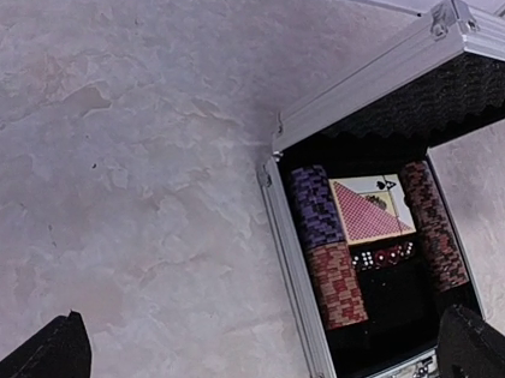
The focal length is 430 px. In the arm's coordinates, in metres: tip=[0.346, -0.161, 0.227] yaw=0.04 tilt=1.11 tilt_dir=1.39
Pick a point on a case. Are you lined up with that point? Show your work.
Case: pixel (451, 77)
Going straight down, the gripper lands at: (135, 368)
Offset right in the image ≈ 0.158 m
Offset up in the image ≈ 0.168 m
Image right, in the arm's axes = (cos(yaw), sin(yaw)) = (cos(0.04), sin(0.04)) = (0.999, 0.040)
Image up, in the arm's axes = (-sin(yaw), cos(yaw)) = (-0.040, 0.999)
Move = offset right * image right + offset up * image up = 0.158 * (0.999, 0.040) + 0.168 * (-0.040, 0.999) = (0.151, 0.174) m
New position = tip + move = (0.346, -0.161) + (0.151, 0.174) = (0.497, 0.013) m
Length of the move = sqrt(0.151^2 + 0.174^2) = 0.230 m
Lined up (within 0.02 m)? 0.230 >= 0.02, so no
